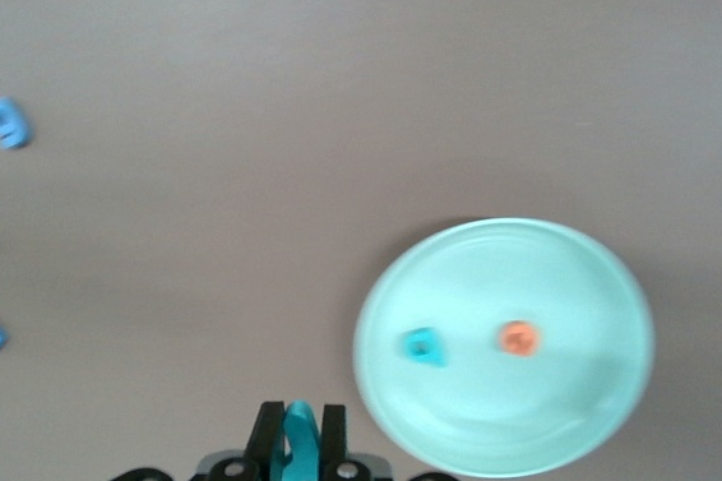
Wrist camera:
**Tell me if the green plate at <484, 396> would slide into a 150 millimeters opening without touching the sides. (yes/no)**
No

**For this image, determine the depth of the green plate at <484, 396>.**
37.6 centimeters

